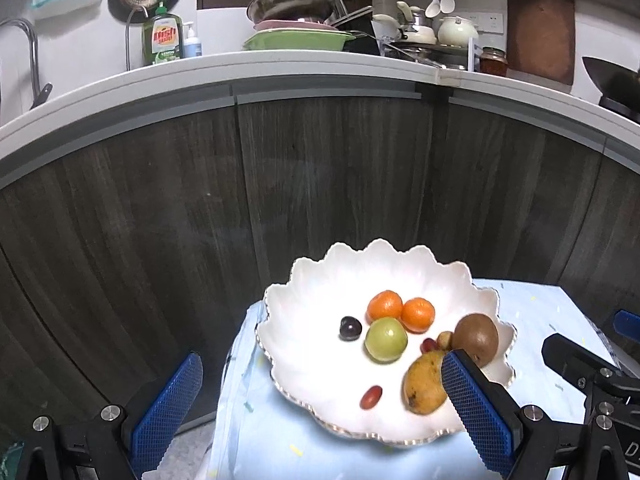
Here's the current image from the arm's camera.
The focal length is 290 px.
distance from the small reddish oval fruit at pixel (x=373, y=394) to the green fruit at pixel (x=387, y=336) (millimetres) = 64
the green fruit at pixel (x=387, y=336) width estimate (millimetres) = 47
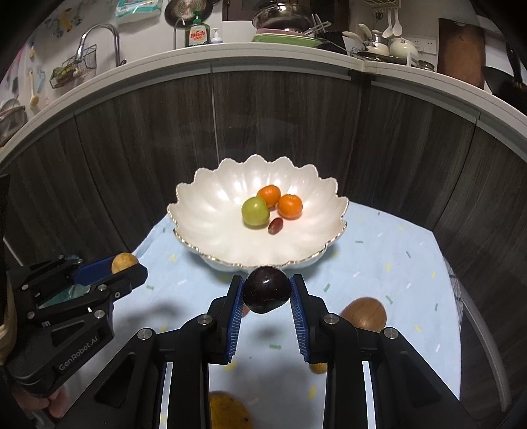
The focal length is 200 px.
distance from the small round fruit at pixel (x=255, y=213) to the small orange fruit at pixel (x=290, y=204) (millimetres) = 65
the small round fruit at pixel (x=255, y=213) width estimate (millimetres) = 42
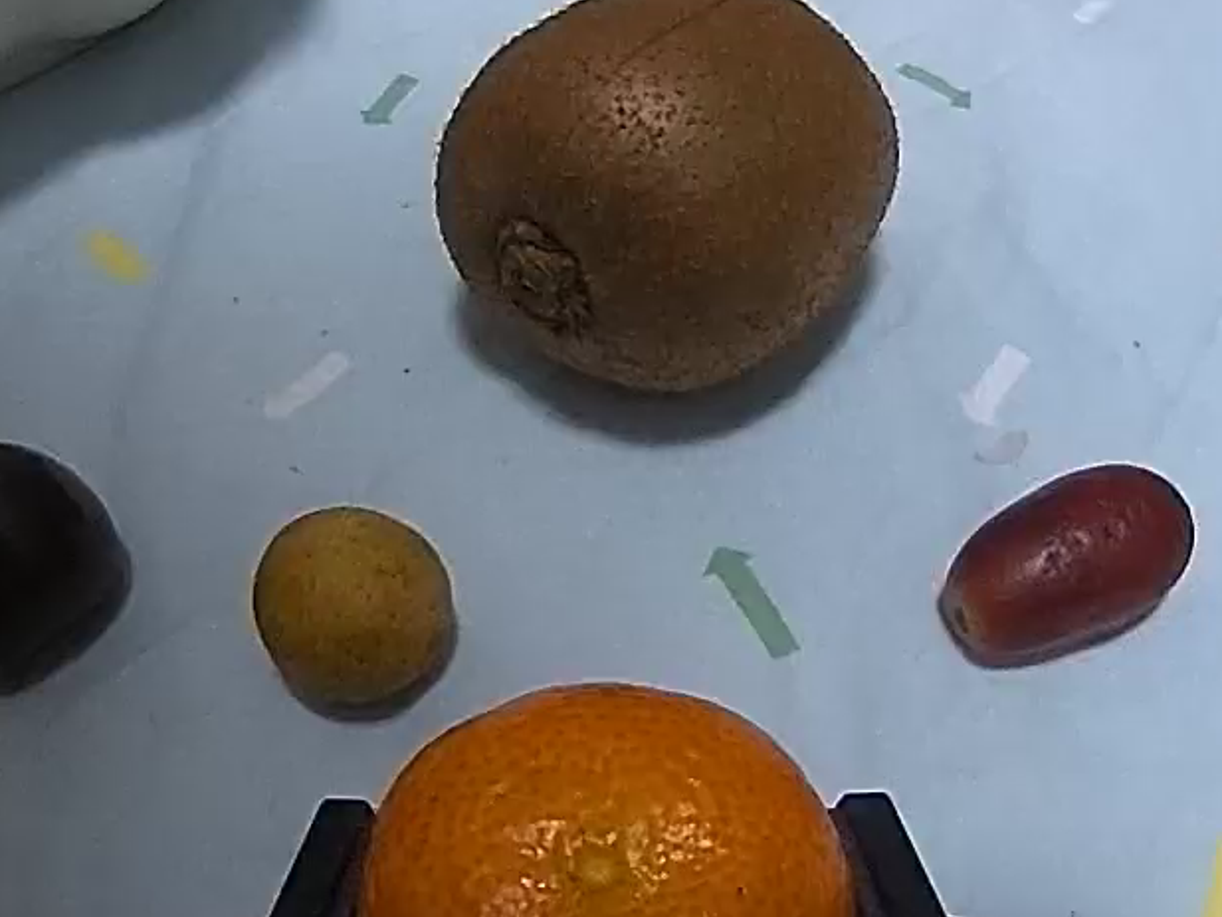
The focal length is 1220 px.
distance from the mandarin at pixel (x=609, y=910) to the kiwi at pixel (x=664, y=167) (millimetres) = 81
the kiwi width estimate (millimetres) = 51
